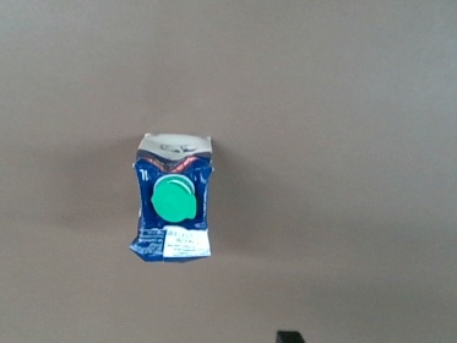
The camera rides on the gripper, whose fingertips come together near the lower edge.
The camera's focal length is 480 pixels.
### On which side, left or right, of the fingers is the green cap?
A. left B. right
B. right

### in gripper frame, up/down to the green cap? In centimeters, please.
1.7 cm up

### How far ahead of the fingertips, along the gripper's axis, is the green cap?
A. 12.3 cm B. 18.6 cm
B. 18.6 cm

